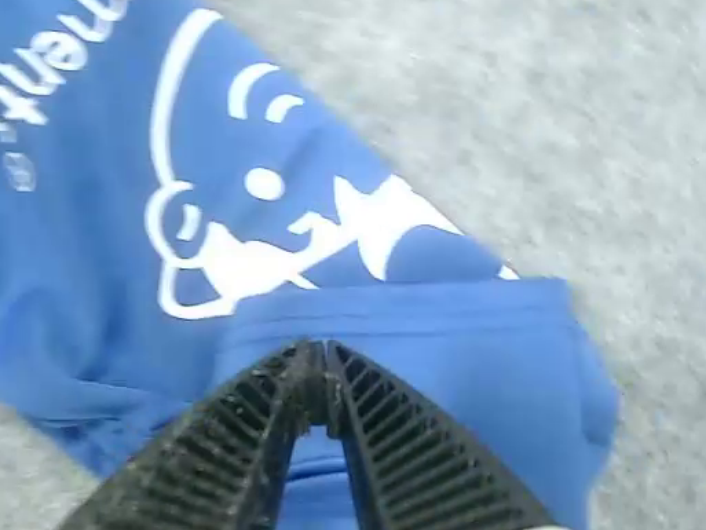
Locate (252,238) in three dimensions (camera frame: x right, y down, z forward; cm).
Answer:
(-3.2, -0.8, 20.2)

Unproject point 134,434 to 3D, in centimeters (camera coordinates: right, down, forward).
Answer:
(-7.0, 5.4, 20.0)

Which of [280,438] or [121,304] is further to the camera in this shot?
[121,304]

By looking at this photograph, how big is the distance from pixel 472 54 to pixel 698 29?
0.080 meters

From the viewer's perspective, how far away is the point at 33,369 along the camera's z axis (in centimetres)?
19.7

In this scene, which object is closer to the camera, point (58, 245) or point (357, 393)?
point (357, 393)

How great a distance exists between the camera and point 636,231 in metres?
0.216

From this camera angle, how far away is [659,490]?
21.7cm

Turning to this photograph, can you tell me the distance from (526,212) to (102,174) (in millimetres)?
140

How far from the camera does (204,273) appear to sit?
0.202 m

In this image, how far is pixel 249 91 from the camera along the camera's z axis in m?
0.208

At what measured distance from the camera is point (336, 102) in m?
0.211

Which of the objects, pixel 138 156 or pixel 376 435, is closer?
pixel 376 435

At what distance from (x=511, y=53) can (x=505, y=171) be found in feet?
0.132

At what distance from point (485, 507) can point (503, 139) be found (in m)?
0.152

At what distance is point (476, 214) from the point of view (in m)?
0.214

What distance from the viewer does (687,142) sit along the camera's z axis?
0.711 feet

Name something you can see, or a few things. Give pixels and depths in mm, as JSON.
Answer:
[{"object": "blue shirt", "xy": [52, 266], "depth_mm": 200}]
